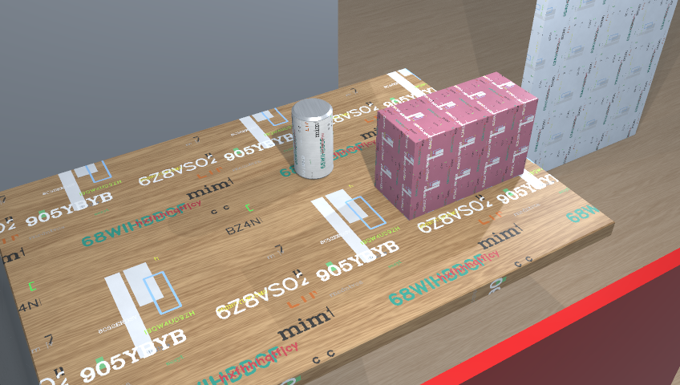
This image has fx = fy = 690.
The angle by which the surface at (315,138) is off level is 90 degrees.
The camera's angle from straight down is 51 degrees.
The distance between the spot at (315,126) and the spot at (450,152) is 21.4cm.
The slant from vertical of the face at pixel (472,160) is 0 degrees.
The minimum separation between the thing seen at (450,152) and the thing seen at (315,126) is 7.9cm.
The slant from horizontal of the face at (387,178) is 90 degrees.
